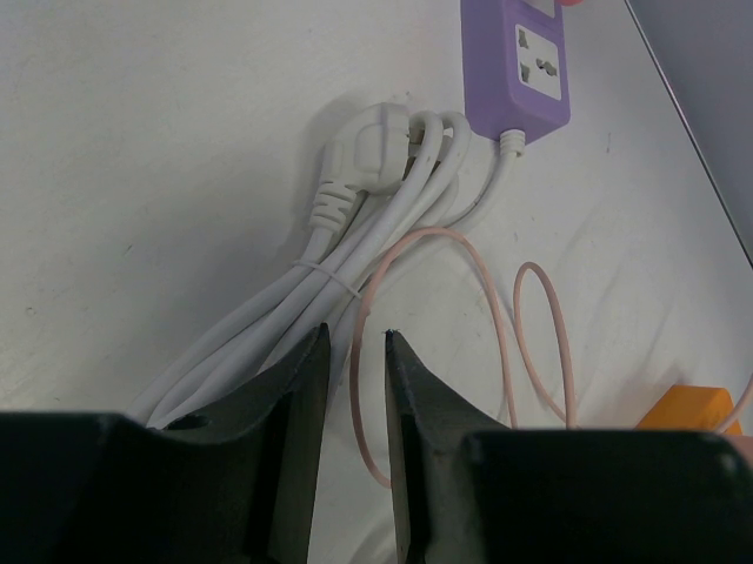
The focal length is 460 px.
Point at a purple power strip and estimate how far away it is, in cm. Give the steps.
Location: (513, 41)
Edge pixels: (464, 73), (565, 68)
Size in pixels = sqrt((565 - 464)^2 + (73 - 68)^2) = 101 px
Physical size: about 5.5 cm
Distance from the camera = focal length * physical size / size in pixels = 460 * 5.5 / 101 = 25.0 cm
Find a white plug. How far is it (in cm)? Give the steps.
Location: (367, 153)
Edge pixels: (323, 159), (403, 175)
Size in pixels = sqrt((403 - 323)^2 + (175 - 159)^2) = 82 px
Physical size: about 3.1 cm
Distance from the camera = focal length * physical size / size in pixels = 460 * 3.1 / 82 = 17.4 cm
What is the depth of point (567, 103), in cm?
24.5
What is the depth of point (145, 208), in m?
0.15
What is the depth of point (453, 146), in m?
0.18
